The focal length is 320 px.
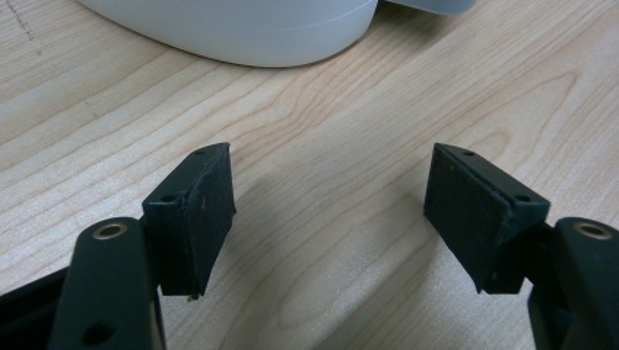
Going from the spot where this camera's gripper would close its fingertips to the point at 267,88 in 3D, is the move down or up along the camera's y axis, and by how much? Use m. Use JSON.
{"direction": "up", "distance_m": 0.037}

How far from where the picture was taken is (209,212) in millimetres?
78

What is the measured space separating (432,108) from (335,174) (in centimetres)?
4.9

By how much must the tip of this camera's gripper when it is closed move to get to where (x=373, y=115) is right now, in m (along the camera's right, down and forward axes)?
(0.014, -0.025, 0.010)

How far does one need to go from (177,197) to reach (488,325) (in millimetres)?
91

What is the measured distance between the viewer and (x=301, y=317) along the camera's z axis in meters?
0.09

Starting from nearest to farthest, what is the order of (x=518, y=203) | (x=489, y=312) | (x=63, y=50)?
(x=518, y=203), (x=489, y=312), (x=63, y=50)

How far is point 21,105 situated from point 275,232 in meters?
0.11

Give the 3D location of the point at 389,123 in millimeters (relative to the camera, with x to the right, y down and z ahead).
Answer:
(30, -20, 120)

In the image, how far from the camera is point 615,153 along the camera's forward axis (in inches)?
4.55

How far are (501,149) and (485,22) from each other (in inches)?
2.70

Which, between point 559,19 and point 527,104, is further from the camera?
point 559,19

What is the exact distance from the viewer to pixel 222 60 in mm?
129

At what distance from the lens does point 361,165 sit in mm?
112

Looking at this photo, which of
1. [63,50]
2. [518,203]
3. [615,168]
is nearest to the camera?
[518,203]

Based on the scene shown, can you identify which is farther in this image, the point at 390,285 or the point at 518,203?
the point at 390,285

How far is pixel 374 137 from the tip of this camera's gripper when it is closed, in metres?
0.02

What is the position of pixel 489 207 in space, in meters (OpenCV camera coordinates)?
(0.039, 0.007, 0.067)

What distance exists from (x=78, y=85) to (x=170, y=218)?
0.324ft

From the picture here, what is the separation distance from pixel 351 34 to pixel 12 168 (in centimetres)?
13.2

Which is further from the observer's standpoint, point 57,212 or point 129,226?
point 57,212

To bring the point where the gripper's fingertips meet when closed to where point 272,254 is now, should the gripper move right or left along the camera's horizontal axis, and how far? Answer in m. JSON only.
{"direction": "left", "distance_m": 0.021}

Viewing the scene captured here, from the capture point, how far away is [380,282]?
3.74 inches

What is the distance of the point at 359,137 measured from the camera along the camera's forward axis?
117 mm

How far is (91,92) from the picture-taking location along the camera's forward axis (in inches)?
4.89

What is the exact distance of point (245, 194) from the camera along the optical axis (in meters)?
0.11

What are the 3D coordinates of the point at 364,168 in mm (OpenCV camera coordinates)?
(19, -2, 112)
